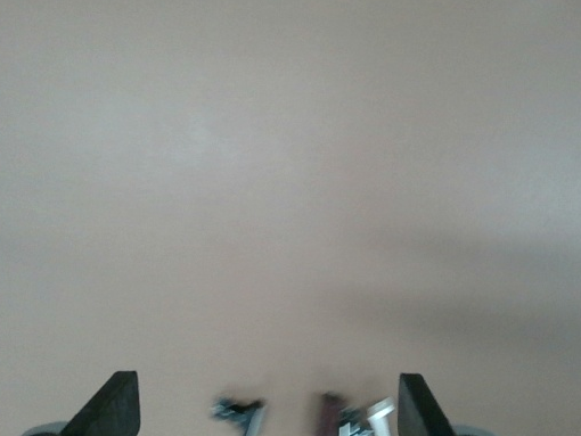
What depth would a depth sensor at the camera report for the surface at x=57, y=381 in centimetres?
61.2
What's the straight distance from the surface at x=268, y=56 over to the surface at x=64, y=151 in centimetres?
29.6
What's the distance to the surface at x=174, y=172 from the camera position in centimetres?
57.8
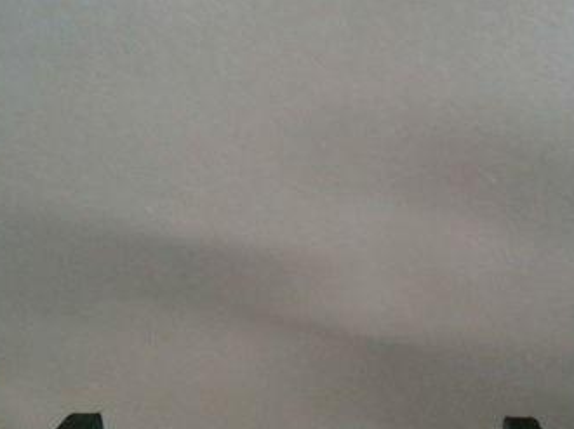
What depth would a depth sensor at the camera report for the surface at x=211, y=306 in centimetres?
24.8
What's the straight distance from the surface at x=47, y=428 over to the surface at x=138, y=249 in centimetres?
8.3
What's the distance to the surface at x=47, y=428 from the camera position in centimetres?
26.7
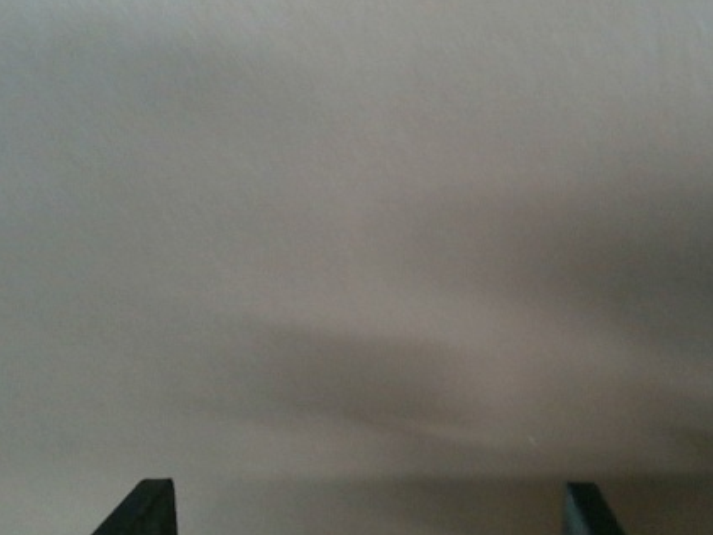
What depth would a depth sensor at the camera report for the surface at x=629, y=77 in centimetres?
17.9
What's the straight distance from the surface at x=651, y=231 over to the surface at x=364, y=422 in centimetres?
11.0
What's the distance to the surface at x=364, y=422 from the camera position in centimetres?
22.0
